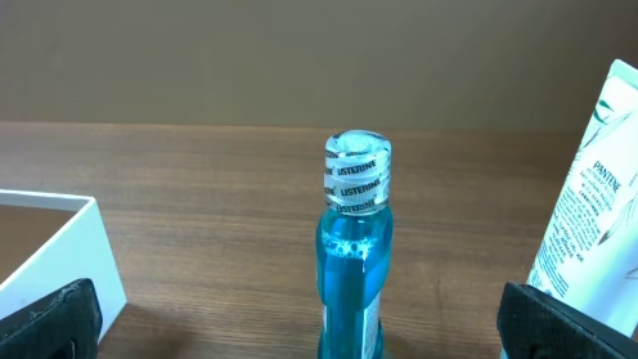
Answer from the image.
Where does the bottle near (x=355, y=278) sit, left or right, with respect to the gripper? right
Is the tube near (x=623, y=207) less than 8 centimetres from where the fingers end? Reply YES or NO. NO
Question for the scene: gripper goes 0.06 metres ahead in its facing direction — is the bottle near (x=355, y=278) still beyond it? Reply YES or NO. YES
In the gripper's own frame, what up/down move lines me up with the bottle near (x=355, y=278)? 6.5 centimetres down
